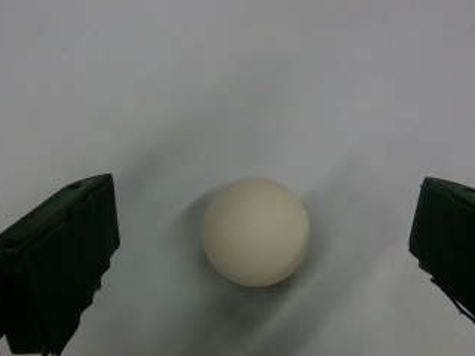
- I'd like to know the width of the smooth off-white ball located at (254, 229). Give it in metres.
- 0.037 m
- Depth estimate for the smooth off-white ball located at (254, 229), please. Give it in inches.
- 4.1 in
